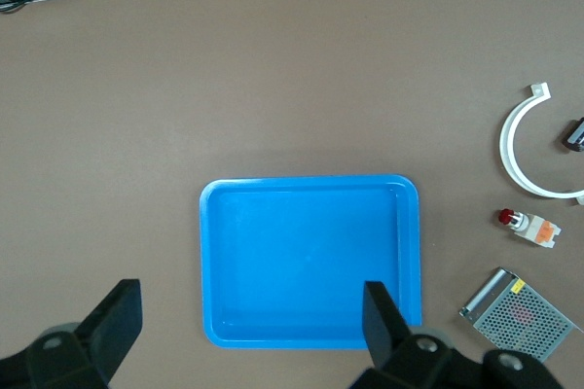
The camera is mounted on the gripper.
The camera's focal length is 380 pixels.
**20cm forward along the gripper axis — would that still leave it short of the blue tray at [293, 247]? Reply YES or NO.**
YES

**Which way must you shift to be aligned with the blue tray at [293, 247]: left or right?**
right

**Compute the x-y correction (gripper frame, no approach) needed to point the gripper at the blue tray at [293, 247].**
right by 3.8cm, down by 11.6cm

